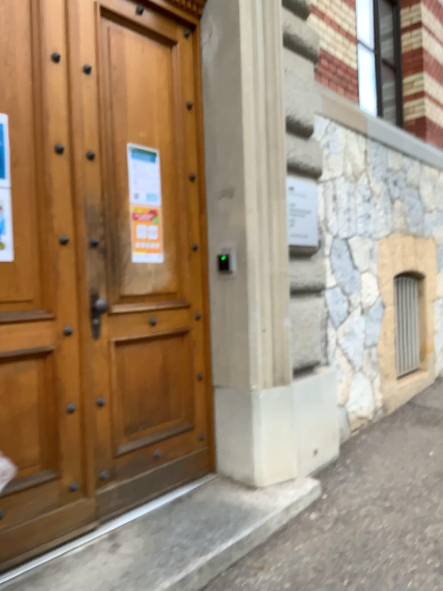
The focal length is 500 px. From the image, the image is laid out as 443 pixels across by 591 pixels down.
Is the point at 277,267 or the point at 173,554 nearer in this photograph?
the point at 173,554

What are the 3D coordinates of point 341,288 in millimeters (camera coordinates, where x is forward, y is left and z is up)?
(3736, -907, 3)

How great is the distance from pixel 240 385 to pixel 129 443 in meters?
0.68

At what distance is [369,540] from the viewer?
245cm

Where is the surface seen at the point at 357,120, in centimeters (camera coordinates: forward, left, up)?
(395, -109, 134)

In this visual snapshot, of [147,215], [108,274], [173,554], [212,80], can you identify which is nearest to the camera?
[173,554]

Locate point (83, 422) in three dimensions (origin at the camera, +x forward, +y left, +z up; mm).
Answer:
(2312, 638, -619)

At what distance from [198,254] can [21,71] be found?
1291 mm

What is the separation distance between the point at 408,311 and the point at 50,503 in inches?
152

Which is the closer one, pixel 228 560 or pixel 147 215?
pixel 228 560

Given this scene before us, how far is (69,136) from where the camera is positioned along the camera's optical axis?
226 cm

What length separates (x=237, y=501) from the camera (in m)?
2.64

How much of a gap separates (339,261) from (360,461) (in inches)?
55.9

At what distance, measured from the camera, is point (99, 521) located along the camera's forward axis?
2350 millimetres

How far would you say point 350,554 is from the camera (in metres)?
2.35

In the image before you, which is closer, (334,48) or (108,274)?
(108,274)

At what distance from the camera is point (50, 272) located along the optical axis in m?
2.19

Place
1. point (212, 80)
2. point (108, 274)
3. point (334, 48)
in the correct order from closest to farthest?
1. point (108, 274)
2. point (212, 80)
3. point (334, 48)

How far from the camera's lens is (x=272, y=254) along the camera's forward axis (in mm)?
2812

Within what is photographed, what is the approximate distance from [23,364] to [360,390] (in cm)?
279

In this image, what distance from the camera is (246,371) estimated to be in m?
2.75

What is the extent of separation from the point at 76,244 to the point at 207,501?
4.91 ft

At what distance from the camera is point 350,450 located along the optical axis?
3564 millimetres
